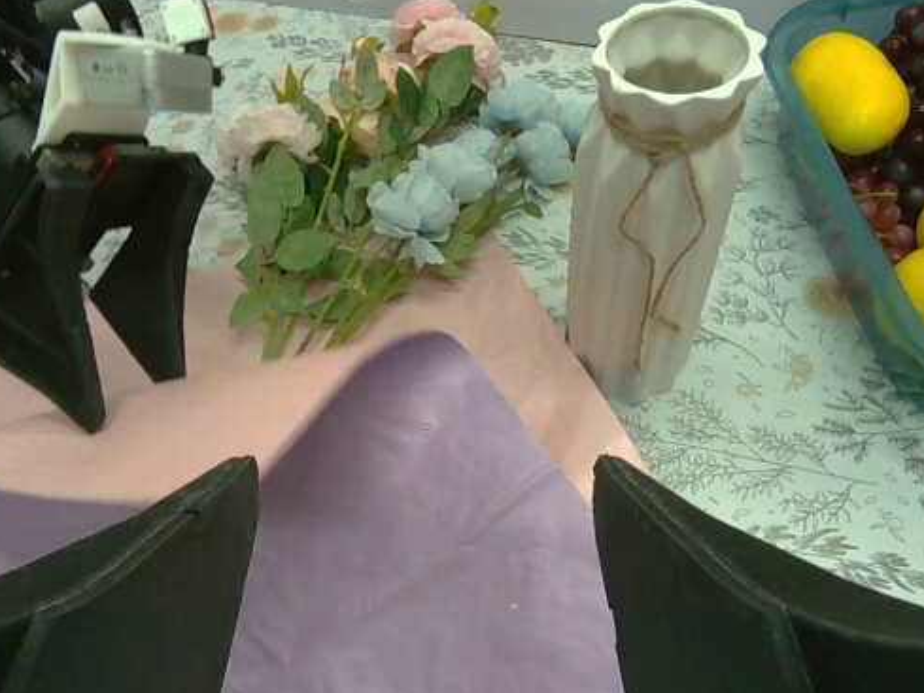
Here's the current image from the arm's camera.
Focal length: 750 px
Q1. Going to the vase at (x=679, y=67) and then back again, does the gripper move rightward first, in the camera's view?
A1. yes

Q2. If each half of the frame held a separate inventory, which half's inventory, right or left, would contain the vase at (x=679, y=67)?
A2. right

